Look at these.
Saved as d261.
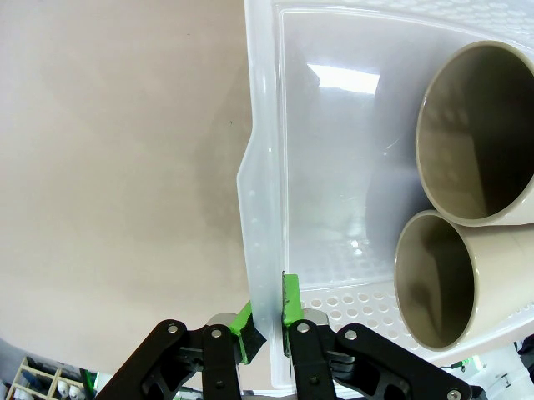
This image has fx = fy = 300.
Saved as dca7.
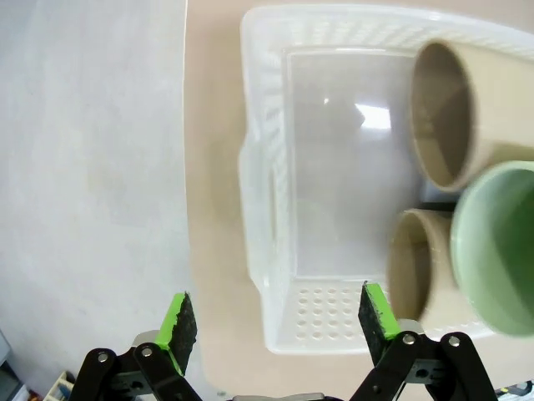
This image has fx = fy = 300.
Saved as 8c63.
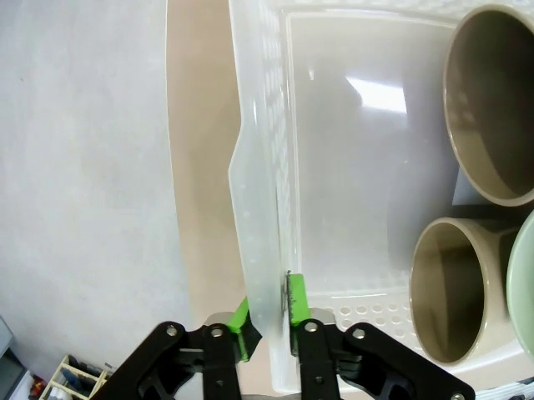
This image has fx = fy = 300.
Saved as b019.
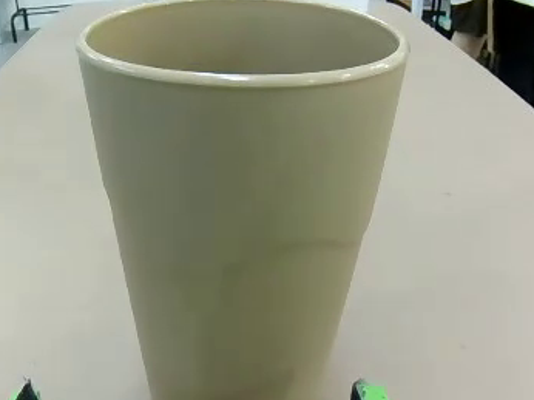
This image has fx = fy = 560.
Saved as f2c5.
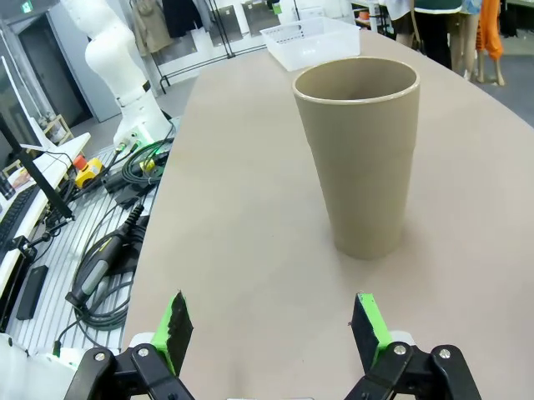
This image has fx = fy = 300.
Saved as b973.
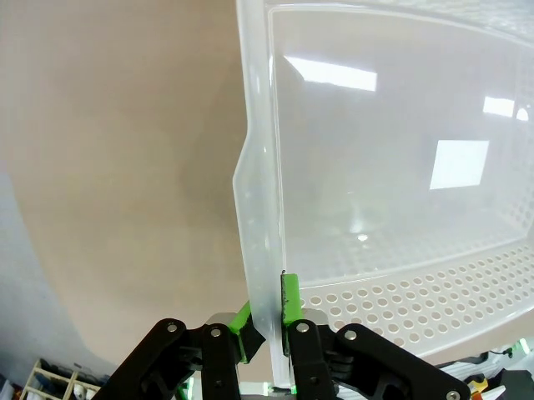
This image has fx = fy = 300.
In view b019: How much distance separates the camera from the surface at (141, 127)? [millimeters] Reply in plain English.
The scene depth at the surface at (141, 127) is 120mm.

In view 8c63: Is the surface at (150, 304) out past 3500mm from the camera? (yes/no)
no

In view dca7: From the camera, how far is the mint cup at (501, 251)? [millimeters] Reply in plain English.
The z-distance from the camera to the mint cup at (501, 251) is 141mm.

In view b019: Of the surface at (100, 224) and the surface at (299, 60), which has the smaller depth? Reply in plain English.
Between the surface at (100, 224) and the surface at (299, 60), the one closer to the camera is the surface at (299, 60).

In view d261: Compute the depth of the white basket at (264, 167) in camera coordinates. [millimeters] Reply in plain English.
The z-distance from the camera to the white basket at (264, 167) is 92mm.

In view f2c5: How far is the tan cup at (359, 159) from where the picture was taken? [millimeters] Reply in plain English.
Along the camera's viewing axis, the tan cup at (359, 159) is 183mm out.

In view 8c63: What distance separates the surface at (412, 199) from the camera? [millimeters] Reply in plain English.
Relative to the camera, the surface at (412, 199) sits at a depth of 180mm.

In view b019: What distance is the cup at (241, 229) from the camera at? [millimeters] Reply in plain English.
The cup at (241, 229) sits 130mm from the camera.

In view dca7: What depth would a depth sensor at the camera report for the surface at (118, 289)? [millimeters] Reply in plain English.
The photo places the surface at (118, 289) at a depth of 1376mm.

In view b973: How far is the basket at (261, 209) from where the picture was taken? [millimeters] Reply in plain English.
Seen from the camera, the basket at (261, 209) lies at a depth of 100mm.

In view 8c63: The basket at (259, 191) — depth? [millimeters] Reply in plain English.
The estimated depth of the basket at (259, 191) from the camera is 101mm.

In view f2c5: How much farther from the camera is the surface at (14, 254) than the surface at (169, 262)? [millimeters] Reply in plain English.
The camera's distance to the surface at (14, 254) is greater than its distance to the surface at (169, 262) by 265mm.

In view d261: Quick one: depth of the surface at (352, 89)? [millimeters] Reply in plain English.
The surface at (352, 89) sits 153mm from the camera.

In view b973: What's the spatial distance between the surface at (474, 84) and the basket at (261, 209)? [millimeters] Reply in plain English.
The real-world distance between the surface at (474, 84) and the basket at (261, 209) is approximately 164mm.

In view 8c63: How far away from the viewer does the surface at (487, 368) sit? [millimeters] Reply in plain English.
By my estimate, the surface at (487, 368) is 260mm from the camera.

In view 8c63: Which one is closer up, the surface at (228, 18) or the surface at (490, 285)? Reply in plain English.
Between the surface at (228, 18) and the surface at (490, 285), the one that comes first in depth is the surface at (490, 285).

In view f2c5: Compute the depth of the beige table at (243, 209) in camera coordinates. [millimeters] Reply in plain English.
The distance between the lens and the beige table at (243, 209) is 358mm.

